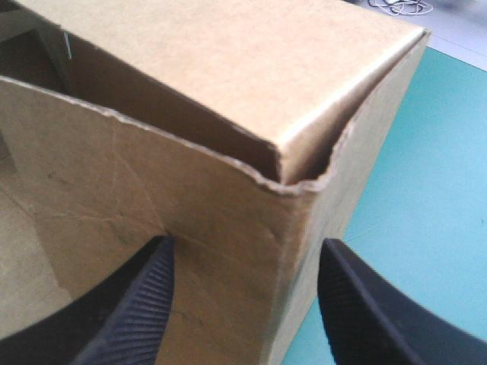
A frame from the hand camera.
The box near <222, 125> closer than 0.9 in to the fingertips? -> no
